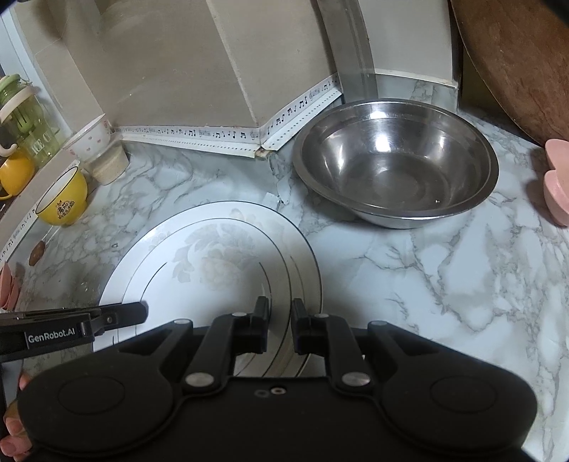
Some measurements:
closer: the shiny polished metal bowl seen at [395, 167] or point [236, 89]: point [236, 89]
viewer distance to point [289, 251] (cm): 17
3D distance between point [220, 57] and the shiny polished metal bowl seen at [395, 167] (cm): 21
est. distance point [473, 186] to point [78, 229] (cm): 58
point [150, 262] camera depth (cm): 21
